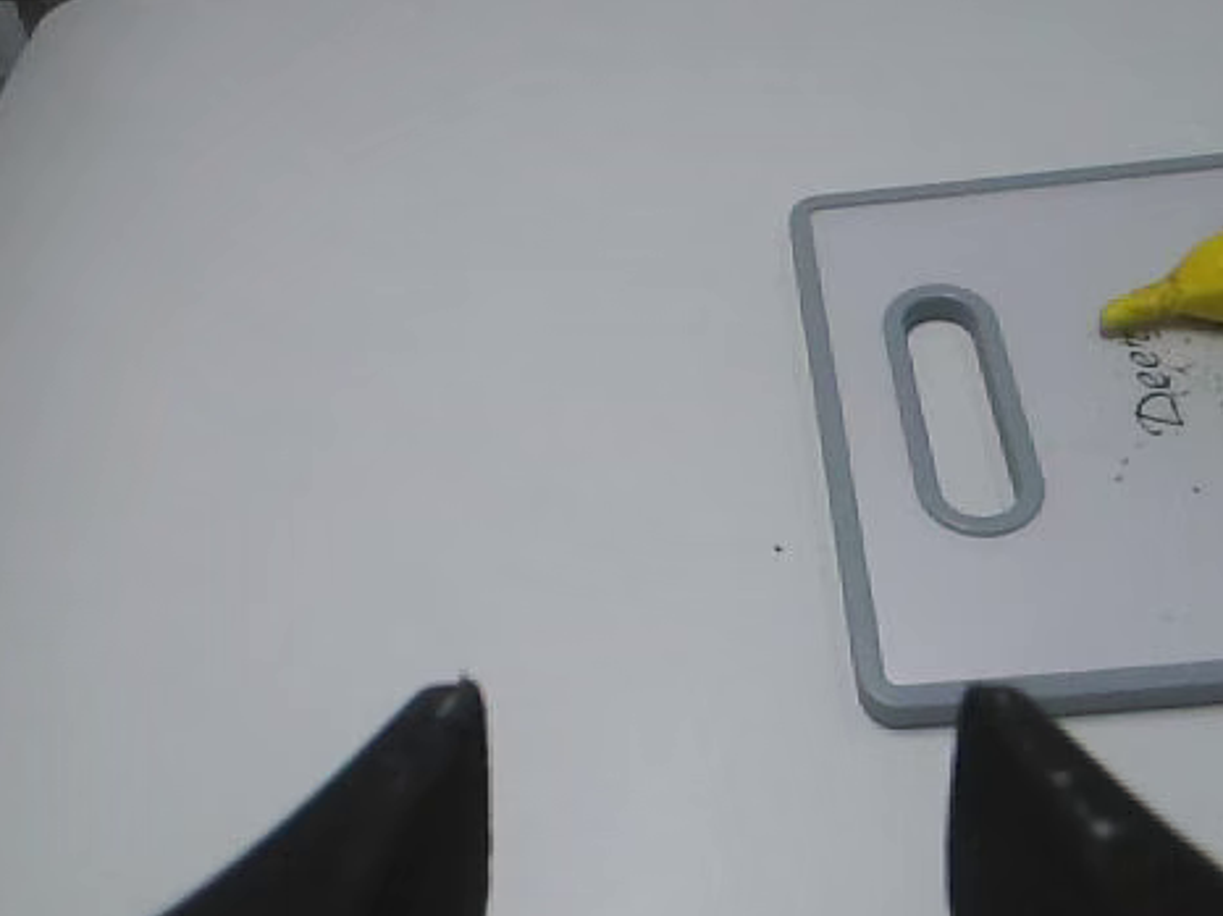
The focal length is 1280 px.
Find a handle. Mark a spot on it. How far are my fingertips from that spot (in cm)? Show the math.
Where the fingertips would meet: pixel (717, 787), depth ≈ 12.0 cm
Handle: pixel (930, 305), depth ≈ 47.0 cm
Forward = object depth - fingertip depth = 47.0 - 12.0 = 35.0 cm
Right of the fingertips ≈ 8.4 cm
Down from the fingertips ≈ -8.1 cm
Distance = √(forward² + right² + down²) = √(35.0² + 8.4² + (-8.1)²) = 36.9 cm
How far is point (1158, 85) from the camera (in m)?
0.544
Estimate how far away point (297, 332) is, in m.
0.500
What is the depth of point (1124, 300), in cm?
44.5
